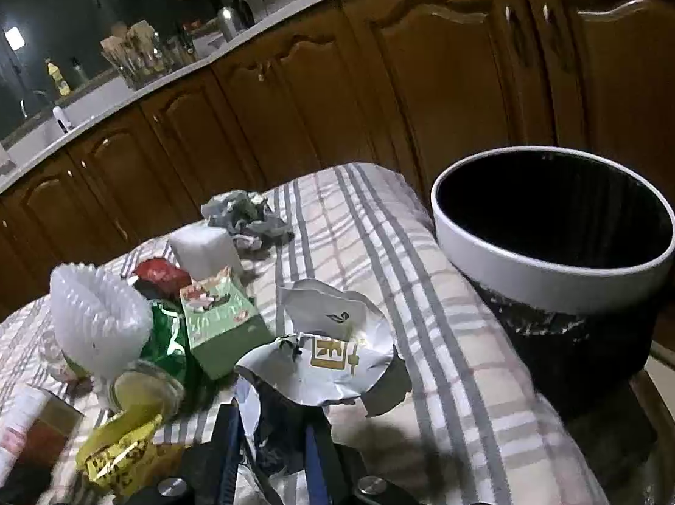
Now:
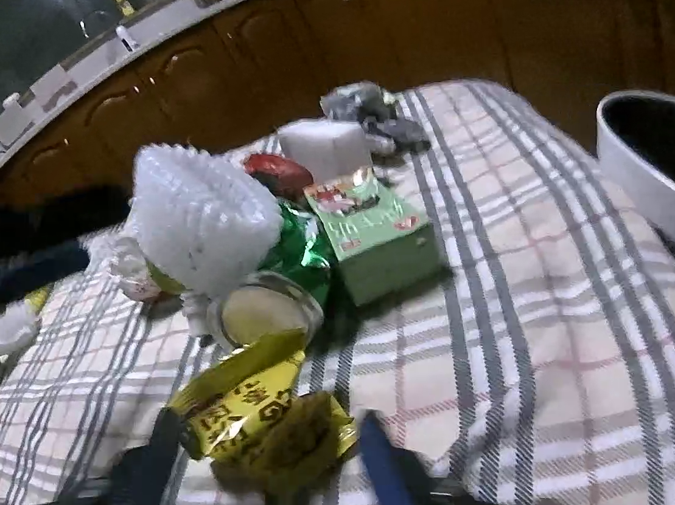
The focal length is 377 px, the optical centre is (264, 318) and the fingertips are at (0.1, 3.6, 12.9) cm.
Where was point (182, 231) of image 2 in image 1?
[81, 334]
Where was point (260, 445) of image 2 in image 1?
[128, 475]
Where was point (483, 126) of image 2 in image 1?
[339, 212]
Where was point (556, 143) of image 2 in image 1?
[390, 222]
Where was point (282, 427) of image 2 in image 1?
[143, 463]
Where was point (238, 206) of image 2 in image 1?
[118, 313]
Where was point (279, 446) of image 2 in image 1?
[144, 478]
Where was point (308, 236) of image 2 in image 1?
[173, 330]
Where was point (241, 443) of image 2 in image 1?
[115, 474]
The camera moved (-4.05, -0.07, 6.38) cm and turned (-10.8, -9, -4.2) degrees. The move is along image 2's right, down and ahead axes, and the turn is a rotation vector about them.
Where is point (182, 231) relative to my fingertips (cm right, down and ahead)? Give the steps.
Match in image 1: (81, 334)
Lens distortion: too large to triangulate
Depth by eye ~ 15.4 cm
Right of the camera ~ -3.5 cm
Down from the camera ~ -3.7 cm
From the fingertips = (right, down, depth) - fingertips = (-3.5, -3.7, 15.4) - (0.1, 3.6, 12.9) = (-3.6, -7.3, 2.5) cm
Between the fingers? no
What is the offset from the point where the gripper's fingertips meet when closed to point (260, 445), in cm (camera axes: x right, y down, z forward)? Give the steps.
Match in image 1: (128, 475)
Lens distortion: too large to triangulate
Depth by eye ~ 12.0 cm
Right of the camera ~ -0.2 cm
Down from the camera ~ 4.2 cm
From the fingertips = (right, down, depth) - fingertips = (-0.2, 4.2, 12.0) - (0.1, 3.6, 12.9) = (-0.3, 0.6, -0.9) cm
Between the fingers? yes
